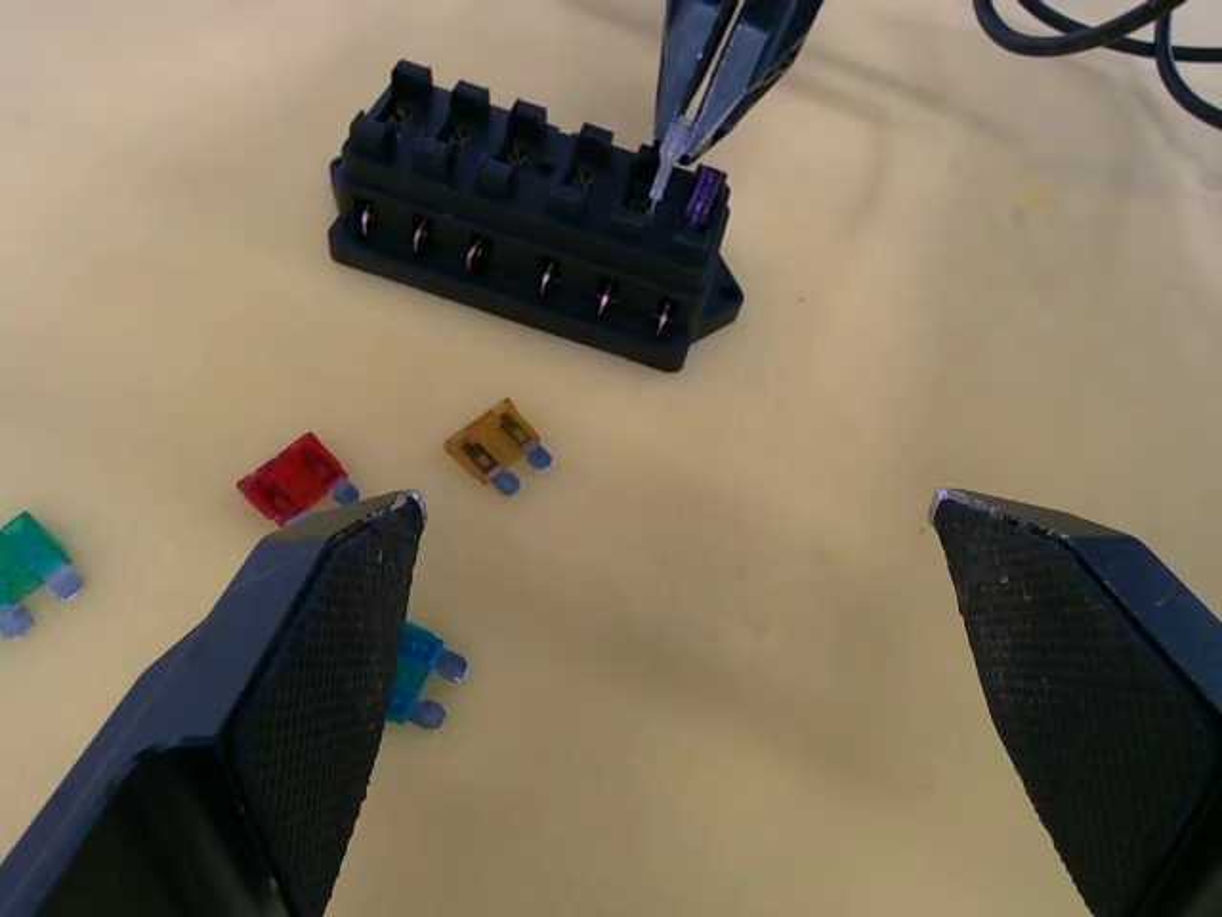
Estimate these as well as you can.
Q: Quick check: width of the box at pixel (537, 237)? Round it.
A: 0.05 meters
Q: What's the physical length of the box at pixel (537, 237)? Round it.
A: 0.10 meters
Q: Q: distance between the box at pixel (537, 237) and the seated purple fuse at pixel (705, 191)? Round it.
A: 0.04 meters
